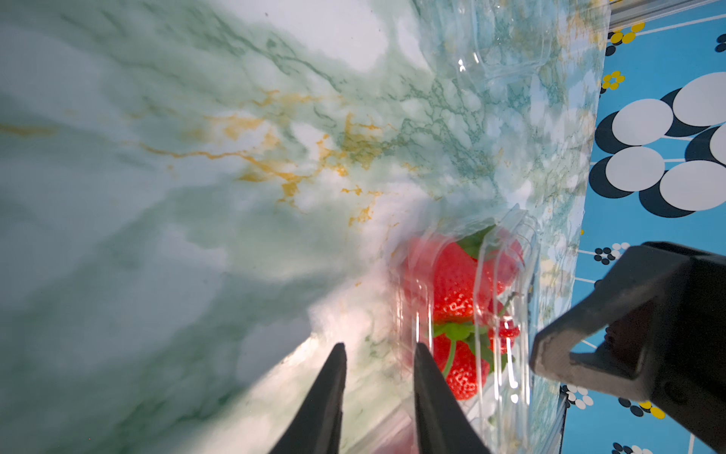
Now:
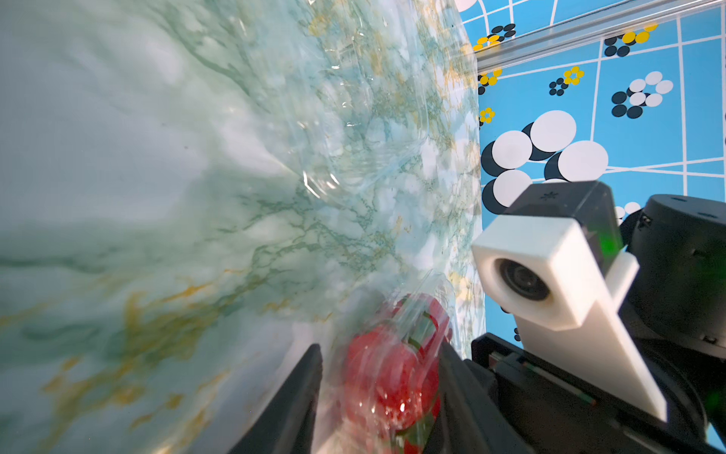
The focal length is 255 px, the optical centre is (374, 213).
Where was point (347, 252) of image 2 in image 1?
[457, 155]
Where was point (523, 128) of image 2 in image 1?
[663, 96]
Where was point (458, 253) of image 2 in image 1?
[552, 217]
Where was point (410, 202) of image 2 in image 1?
[513, 139]
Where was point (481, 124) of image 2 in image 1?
[603, 90]
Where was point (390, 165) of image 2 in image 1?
[501, 93]
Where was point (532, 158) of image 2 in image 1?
[670, 133]
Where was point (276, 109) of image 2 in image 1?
[428, 18]
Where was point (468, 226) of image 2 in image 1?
[568, 195]
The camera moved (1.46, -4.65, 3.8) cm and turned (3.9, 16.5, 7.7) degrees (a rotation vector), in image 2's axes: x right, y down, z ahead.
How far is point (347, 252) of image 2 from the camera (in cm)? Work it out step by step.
In image 1: (457, 155)
Lens distortion: small
Corrected for the turn = (457, 155) rotated by (-3.9, -16.5, -7.7) degrees = (374, 170)
Disparity in y = 170 − 252 = -82 px
Pixels from centre = 170 − 213 = -43 px
Depth = (focal length × move down − pixels from centre × move ahead) / disparity = (255 × (-4.65) − (-43) × 3.8) / (-82) = (-1185.75 − (-163.4)) / (-82) = -1022.35 / (-82) = 12.5 cm
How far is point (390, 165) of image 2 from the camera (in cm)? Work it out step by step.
In image 1: (501, 93)
Lens distortion: small, but non-square pixels can throw off triangulation
Depth by eye ≈ 18.0 cm
